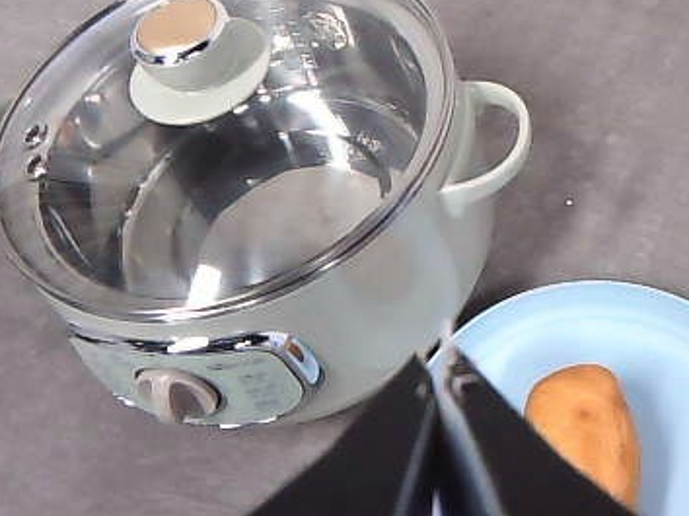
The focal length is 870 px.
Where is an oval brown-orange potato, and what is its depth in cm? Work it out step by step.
Pixel: (577, 409)
Opposite edges: (547, 376), (639, 468)
Span in pixels = sqrt((639 - 547)^2 + (468 - 376)^2) = 130 px
Actual span: about 5.8 cm
Depth = focal length * actual span / span in pixels = 870 * 5.8 / 130 = 38.8 cm
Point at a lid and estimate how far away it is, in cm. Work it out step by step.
Pixel: (222, 78)
Opposite edges: (0, 230), (442, 41)
Span in pixels = sqrt((442 - 0)^2 + (230 - 41)^2) = 481 px
Actual span: about 23.7 cm
Depth = focal length * actual span / span in pixels = 870 * 23.7 / 481 = 42.9 cm
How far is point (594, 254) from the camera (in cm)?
51.2
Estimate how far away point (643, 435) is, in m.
0.440
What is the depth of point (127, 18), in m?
0.490
